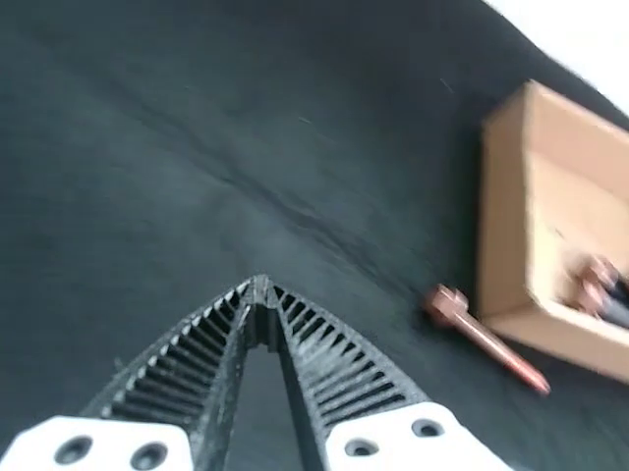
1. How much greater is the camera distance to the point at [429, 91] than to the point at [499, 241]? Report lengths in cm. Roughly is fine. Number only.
6
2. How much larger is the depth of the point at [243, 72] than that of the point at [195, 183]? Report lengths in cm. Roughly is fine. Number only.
4
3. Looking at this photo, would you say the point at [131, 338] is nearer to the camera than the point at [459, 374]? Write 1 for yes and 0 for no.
1
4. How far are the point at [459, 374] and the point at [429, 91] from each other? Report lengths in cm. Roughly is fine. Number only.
18
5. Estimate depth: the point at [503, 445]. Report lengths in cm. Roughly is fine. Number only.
20
